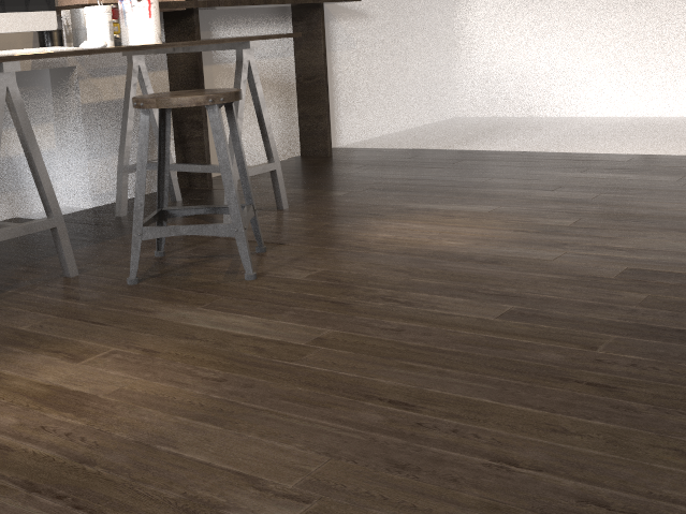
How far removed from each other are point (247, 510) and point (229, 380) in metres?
0.53

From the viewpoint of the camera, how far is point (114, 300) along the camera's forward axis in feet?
8.23

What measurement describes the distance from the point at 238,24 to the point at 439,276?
2.47 meters

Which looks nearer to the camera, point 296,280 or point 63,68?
point 296,280

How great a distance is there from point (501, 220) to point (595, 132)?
235cm

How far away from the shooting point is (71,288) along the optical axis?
2.66m

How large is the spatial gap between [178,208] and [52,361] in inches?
37.2

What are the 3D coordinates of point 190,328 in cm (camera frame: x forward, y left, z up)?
(224, 36, -17)

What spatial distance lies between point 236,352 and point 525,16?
15.5ft

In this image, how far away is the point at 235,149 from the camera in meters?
2.86

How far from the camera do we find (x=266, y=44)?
15.7ft

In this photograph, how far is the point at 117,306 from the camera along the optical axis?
246 cm

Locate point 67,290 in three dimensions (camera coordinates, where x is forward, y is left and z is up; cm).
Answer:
(264, 78, -9)

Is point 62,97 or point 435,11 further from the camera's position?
point 435,11

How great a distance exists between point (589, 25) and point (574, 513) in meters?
5.12

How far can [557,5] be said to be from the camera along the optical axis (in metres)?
6.07

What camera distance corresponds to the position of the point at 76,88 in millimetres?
3803

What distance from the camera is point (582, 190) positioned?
3676 mm

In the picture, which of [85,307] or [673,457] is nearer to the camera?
[673,457]

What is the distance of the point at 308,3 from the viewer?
185 inches

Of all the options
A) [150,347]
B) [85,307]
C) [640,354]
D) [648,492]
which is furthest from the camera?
[85,307]

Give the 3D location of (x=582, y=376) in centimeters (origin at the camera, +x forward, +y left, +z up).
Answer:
(185, -45, -22)

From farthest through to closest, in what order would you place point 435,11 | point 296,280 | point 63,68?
point 435,11, point 63,68, point 296,280
